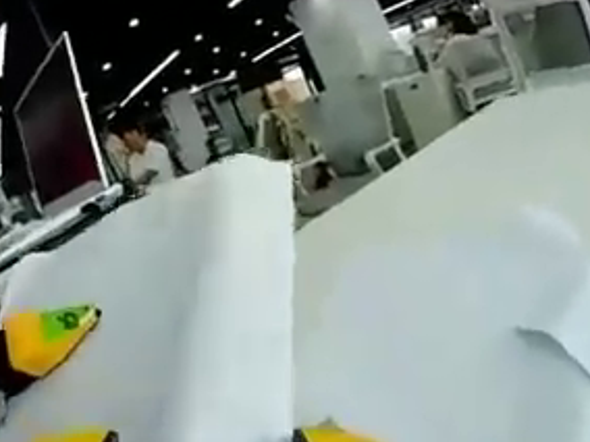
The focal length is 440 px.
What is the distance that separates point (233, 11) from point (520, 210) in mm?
5818

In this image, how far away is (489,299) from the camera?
265 millimetres

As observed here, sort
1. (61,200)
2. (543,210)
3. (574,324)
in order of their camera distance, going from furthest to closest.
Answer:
(61,200) > (543,210) > (574,324)

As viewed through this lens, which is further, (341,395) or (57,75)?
(57,75)

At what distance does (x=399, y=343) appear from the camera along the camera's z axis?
261 mm

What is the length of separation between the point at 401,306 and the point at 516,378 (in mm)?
121

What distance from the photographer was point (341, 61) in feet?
21.144

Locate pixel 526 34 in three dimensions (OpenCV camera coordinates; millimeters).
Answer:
(1051, -798, 1596)

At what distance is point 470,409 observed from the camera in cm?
18.4

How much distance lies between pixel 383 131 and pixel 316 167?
45.1 cm

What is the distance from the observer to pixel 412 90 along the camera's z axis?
331.5cm

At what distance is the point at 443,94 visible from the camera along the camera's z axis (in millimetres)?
3196

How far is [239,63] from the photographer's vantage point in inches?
209.97

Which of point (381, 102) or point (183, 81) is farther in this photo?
point (183, 81)

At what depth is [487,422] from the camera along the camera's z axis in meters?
0.172

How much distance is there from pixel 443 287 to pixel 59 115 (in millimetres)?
591

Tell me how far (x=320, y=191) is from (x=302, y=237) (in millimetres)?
1830

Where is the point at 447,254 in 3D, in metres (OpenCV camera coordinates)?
(0.129, 0.026, 0.350)

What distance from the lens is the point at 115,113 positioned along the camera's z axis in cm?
467.3

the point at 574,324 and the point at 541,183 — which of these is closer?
the point at 574,324

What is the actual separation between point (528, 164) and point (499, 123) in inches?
11.97

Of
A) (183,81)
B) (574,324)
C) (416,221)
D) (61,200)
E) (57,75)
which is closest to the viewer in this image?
(574,324)

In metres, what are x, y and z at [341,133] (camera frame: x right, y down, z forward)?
(0.270, -0.483, 2.407)
